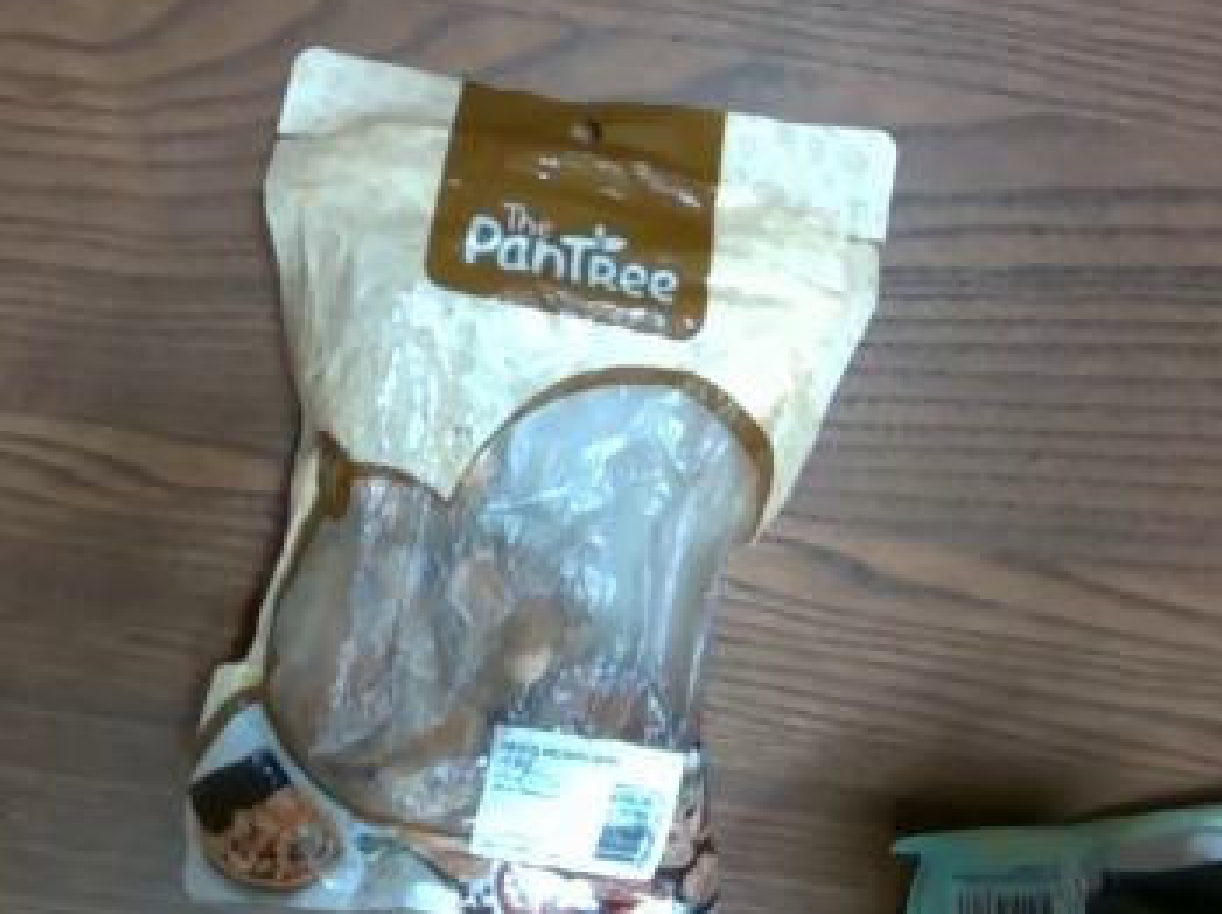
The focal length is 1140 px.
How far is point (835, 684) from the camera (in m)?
0.326
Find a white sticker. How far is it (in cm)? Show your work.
Position in the image: (575, 803)
Edges: (483, 788), (669, 819)
Apparent size = sqrt((669 - 483)**2 + (819 - 788)**2) = 189 px
True size ~ 4.9 cm
Depth = focal length * true size / apparent size = 1140 * 4.9 / 189 = 29.6 cm
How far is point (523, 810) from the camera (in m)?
0.290
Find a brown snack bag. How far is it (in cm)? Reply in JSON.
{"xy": [575, 271], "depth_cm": 27.9}
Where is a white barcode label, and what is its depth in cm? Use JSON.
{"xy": [996, 908], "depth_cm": 31.0}
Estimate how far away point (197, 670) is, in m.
0.318
